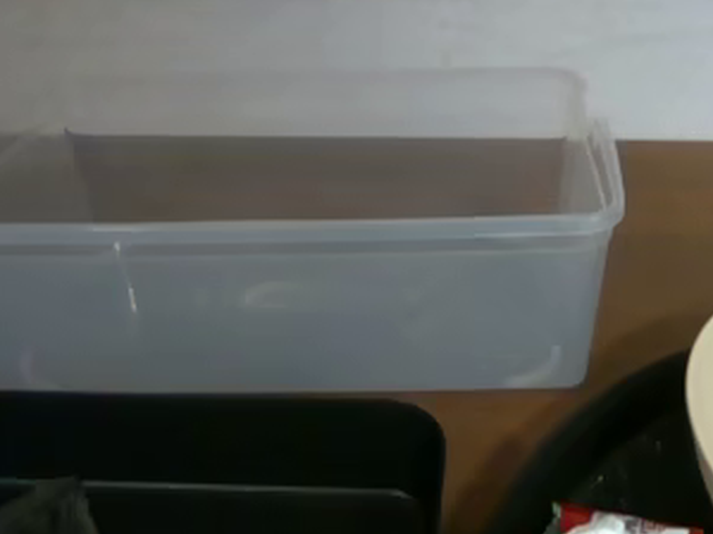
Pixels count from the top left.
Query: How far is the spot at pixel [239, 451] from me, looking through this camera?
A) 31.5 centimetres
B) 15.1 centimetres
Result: A
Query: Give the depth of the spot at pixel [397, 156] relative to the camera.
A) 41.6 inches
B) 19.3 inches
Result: B
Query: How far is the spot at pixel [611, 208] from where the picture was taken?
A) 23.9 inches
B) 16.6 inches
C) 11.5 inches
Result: C
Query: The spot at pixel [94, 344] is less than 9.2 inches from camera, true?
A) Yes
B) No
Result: B
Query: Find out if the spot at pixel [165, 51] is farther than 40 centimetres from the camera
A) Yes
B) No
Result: A
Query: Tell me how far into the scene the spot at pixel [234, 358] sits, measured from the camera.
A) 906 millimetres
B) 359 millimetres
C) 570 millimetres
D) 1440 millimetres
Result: B
